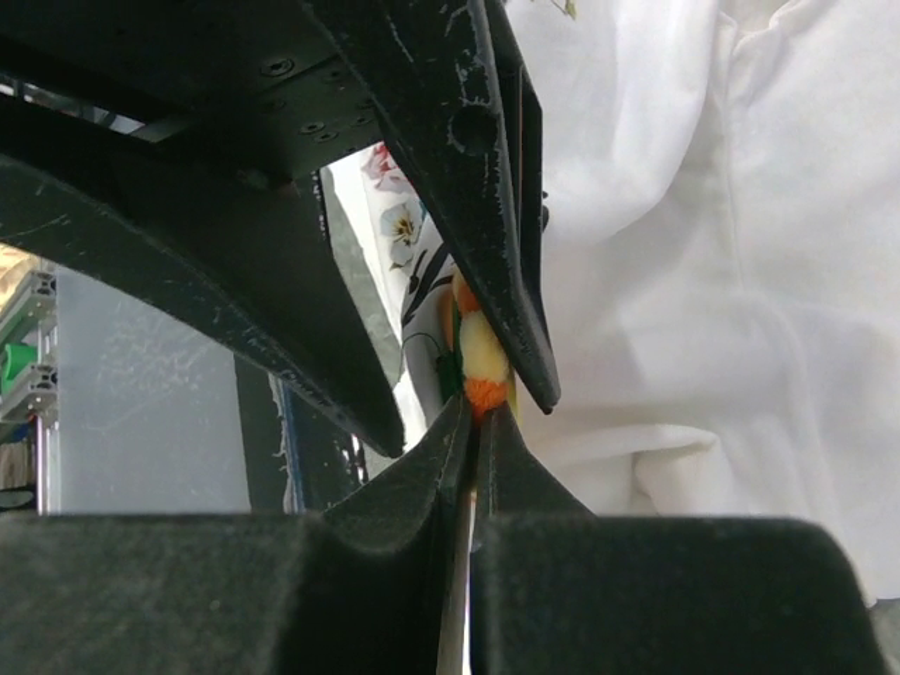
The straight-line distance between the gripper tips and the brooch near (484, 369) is 0.014 m.
